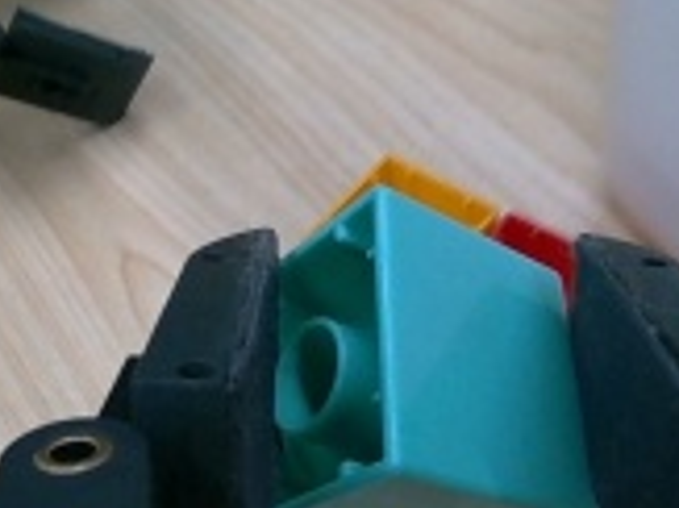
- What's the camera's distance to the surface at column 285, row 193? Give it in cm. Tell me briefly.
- I'd say 23.9 centimeters.
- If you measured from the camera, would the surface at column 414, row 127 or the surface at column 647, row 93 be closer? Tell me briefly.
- The surface at column 647, row 93, by the look of it.
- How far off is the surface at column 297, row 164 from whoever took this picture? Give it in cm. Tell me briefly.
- 24.4 centimeters, roughly.
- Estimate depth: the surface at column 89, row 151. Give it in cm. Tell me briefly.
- The depth is 26.0 centimeters.
